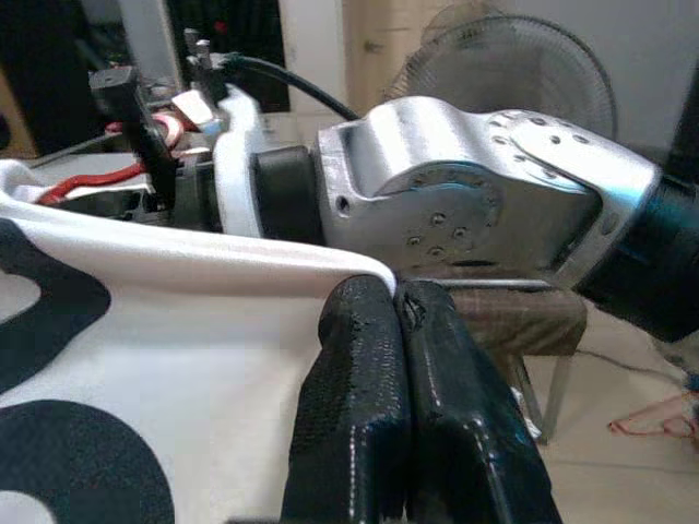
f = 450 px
1. Tell me the distance from the camera to the point at (487, 187). No need to be exact. Tell me briefly.
Maybe 15 cm.
2. hey which is further back, the point at (25, 344) or the point at (585, 264)
Tell me briefly.
The point at (585, 264) is further away.
3. Say whether the point at (244, 427) is located less than 6 cm from the camera that shot this. Reply YES or NO.
NO
